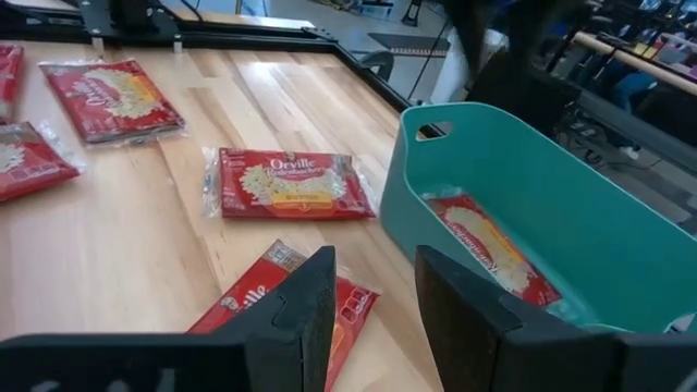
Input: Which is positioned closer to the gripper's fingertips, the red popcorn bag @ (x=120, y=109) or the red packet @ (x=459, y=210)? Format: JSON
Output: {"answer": "red packet"}
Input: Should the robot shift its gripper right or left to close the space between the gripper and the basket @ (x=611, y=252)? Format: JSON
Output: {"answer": "right"}
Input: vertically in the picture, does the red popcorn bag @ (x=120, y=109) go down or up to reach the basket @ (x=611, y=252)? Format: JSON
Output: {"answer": "down"}
